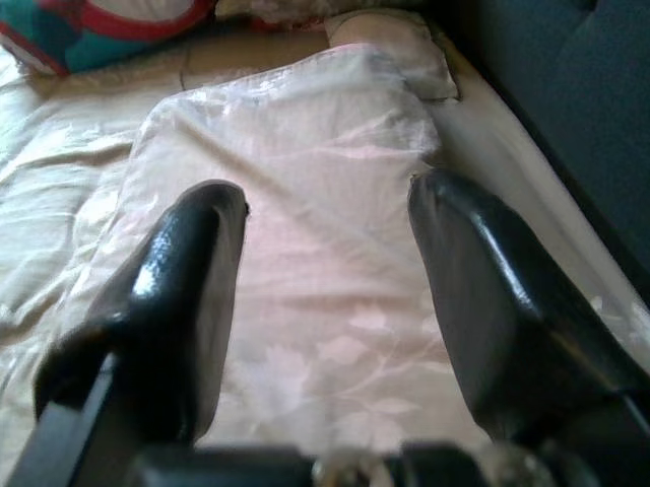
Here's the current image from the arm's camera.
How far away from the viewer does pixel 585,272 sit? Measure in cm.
44.3 centimetres
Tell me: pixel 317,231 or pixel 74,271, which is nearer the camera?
pixel 317,231
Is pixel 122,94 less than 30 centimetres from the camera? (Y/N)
N
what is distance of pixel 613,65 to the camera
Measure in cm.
38.5 centimetres
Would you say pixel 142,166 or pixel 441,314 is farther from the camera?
pixel 142,166
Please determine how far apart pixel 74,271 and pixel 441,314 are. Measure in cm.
53.3 centimetres
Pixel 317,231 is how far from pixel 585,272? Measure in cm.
30.5 centimetres
